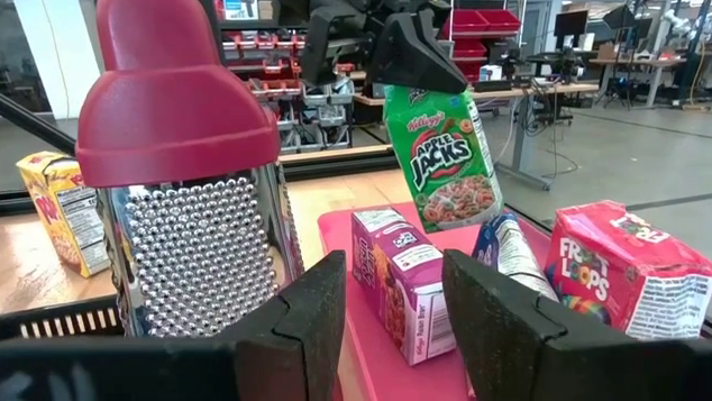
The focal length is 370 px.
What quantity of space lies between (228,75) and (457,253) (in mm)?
109

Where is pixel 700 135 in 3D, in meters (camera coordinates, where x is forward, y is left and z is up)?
(3.961, -3.825, 0.725)

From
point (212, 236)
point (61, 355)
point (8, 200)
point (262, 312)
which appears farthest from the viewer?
point (8, 200)

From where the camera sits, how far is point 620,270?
0.179m

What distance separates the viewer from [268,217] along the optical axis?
165mm

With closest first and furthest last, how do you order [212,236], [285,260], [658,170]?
1. [212,236]
2. [285,260]
3. [658,170]

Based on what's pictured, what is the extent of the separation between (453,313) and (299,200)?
50.1cm

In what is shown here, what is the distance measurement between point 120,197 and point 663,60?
21.228 ft

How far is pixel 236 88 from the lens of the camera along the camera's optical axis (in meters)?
0.143

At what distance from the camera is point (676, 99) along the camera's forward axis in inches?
201.32

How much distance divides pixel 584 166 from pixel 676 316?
11.668ft

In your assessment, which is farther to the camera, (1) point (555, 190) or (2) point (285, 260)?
(1) point (555, 190)

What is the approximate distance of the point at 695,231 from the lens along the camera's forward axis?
2091mm

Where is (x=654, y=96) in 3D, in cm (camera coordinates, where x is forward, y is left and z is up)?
(508.5, -425.6, 149.2)

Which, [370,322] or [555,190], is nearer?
[370,322]

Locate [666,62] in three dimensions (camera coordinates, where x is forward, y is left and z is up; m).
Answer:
(4.730, -4.120, 1.834)

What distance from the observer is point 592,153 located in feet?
11.475

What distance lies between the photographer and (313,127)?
88.25 inches

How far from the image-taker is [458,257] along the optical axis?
3.82 inches

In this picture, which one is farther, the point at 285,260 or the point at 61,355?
the point at 285,260

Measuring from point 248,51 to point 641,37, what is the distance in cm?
545.6

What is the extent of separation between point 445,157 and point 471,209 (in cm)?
5.0

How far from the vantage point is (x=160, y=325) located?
15.7 cm
